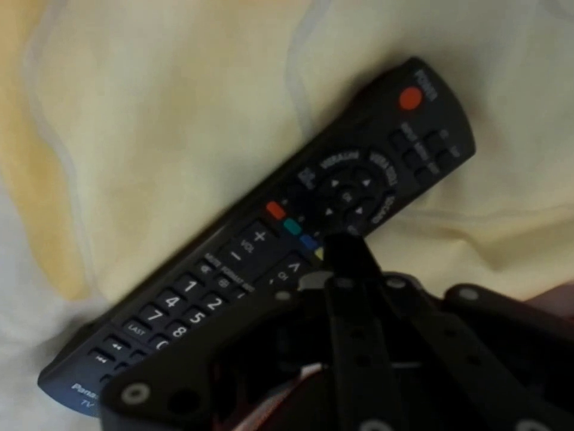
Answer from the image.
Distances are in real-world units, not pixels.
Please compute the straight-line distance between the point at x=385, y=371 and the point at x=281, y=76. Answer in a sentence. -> The estimated distance from the point at x=281, y=76 to the point at x=385, y=371 is 10.4cm.
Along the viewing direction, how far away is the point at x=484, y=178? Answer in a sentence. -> From the lens, the point at x=484, y=178 is about 19.4cm away.
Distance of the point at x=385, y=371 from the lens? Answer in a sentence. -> The point at x=385, y=371 appears at a camera distance of 8.6cm.
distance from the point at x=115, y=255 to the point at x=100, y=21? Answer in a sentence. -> A straight line from the point at x=115, y=255 to the point at x=100, y=21 would be 8.4cm long.
